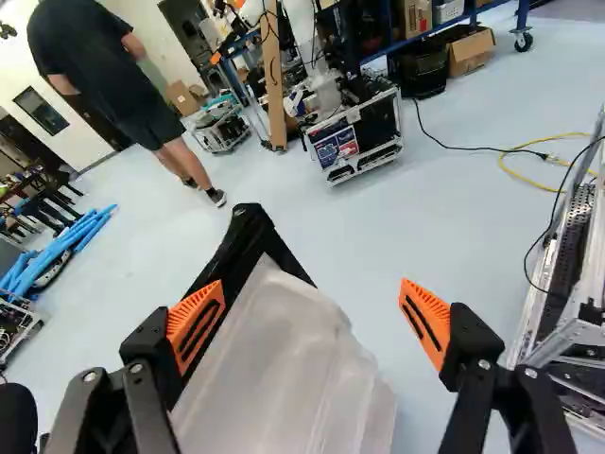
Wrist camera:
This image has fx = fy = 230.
Can you tell me which is farther away, pixel 164,112 or pixel 199,55? Return JSON. -> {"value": "pixel 199,55"}
Check whether pixel 561,333 lies at a greater depth than pixel 544,28. Return JSON. -> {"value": false}
I'm trying to figure out if pixel 269,55 or pixel 226,90 is closer to the camera. Which? Return JSON. -> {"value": "pixel 269,55"}
What's the depth to pixel 272,158 (meters)? Return JSON. -> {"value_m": 2.22}
Measure the straight-line distance from pixel 164,112 to pixel 272,158. I need it in meters. Return JSON. -> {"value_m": 0.92}
